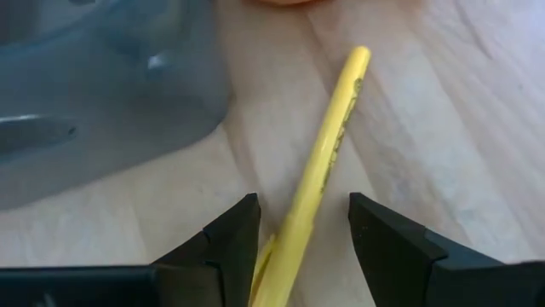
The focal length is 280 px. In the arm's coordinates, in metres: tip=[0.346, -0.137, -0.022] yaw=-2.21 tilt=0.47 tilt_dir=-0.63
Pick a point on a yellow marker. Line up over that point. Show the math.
Yellow marker: at (328, 153)
Where the gripper would land: (300, 204)
Gap right in the image ≈ 0.010 m
Gap up in the image ≈ 0.019 m
Image right, in the arm's axes = (cos(yaw), sin(yaw)) = (cos(-2.21), sin(-2.21)) = (-0.597, -0.803)
Image up, in the arm's axes = (-sin(yaw), cos(yaw)) = (0.803, -0.597)
Move = gap right * image right + gap up * image up = 0.010 * (-0.597, -0.803) + 0.019 * (0.803, -0.597) = (0.009, -0.019) m
New position = tip + move = (0.346, -0.137) + (0.009, -0.019) = (0.355, -0.156) m
Distance to move = sqrt(0.009^2 + (-0.019)^2) = 0.021 m
Lined up before the move (within 0.02 m)? 0.021 >= 0.02, so no
